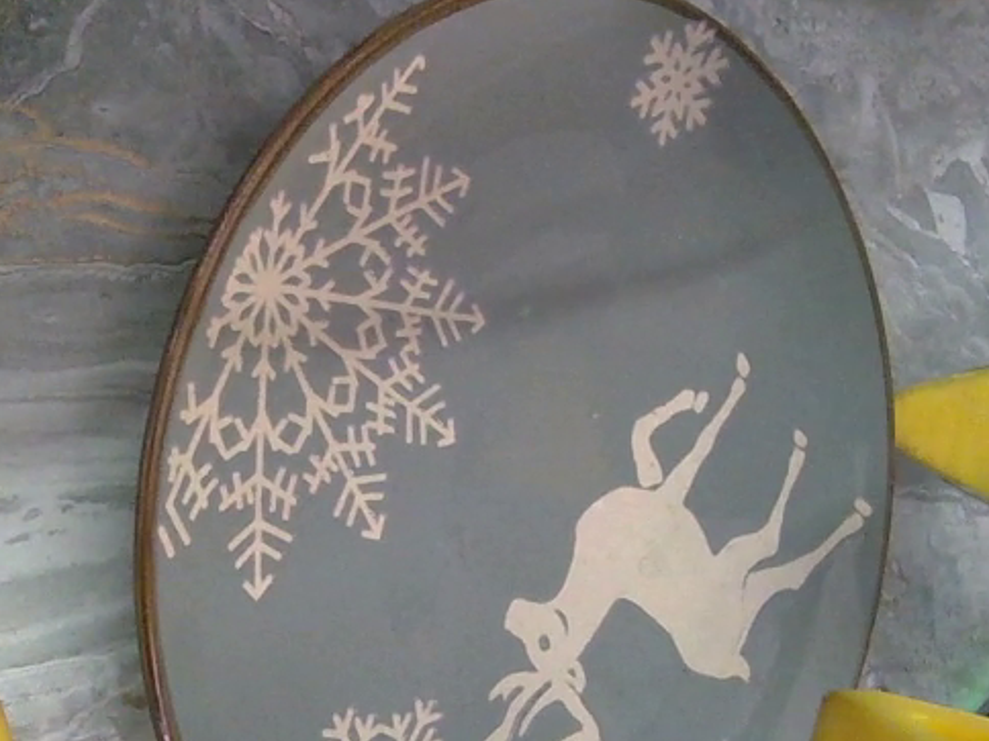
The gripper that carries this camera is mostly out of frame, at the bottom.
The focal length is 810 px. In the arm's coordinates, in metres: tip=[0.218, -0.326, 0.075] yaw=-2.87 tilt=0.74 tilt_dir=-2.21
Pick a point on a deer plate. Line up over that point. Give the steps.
Deer plate: pixel (532, 458)
Going straight down, the gripper lands at: (249, 648)
Offset right in the image ~ 0.066 m
Offset up in the image ~ 0.028 m
Image right, in the arm's axes = (cos(yaw), sin(yaw)) = (cos(-2.87), sin(-2.87)) = (-0.963, -0.268)
Image up, in the arm's axes = (-sin(yaw), cos(yaw)) = (0.268, -0.963)
Move = offset right * image right + offset up * image up = 0.066 * (-0.963, -0.268) + 0.028 * (0.268, -0.963) = (-0.056, -0.045) m
New position = tip + move = (0.218, -0.326) + (-0.056, -0.045) = (0.162, -0.371) m
Length of the move = sqrt((-0.056)**2 + (-0.045)**2) = 0.072 m
Already lined up (within 0.02 m)? 0.072 >= 0.02, so no
